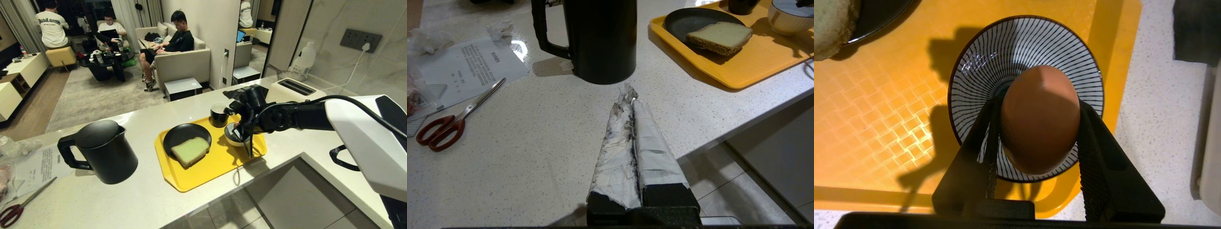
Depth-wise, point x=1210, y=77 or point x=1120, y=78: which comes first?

point x=1120, y=78

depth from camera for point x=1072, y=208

about 0.223 m

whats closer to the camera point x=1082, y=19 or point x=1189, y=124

point x=1082, y=19

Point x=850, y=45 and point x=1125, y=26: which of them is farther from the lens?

point x=1125, y=26

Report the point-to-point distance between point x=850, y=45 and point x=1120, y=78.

about 0.237 m

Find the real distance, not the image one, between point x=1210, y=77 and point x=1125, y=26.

about 0.198 m

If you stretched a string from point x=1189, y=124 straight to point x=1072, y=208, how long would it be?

about 0.215 m

